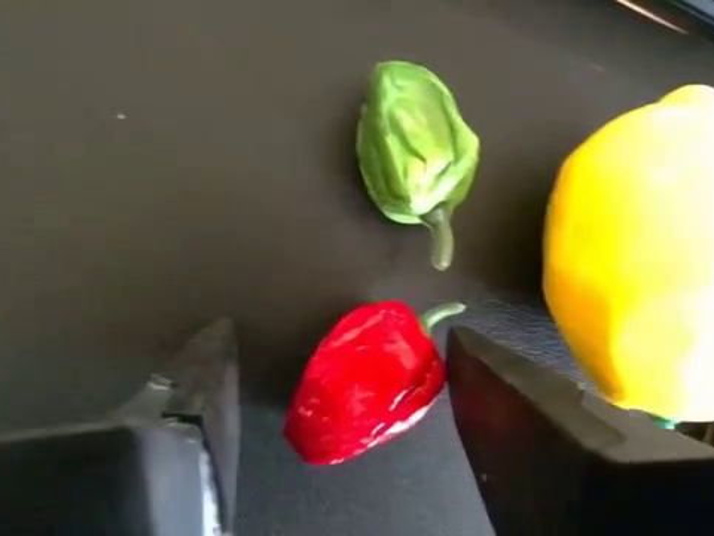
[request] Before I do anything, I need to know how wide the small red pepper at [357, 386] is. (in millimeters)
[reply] ~26 millimeters
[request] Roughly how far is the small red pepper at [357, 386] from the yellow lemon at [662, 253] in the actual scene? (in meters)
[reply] ~0.064 meters
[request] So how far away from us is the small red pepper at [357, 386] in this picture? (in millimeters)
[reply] ~92 millimeters
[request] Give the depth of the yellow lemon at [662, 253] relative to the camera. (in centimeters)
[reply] ~9.2 centimeters
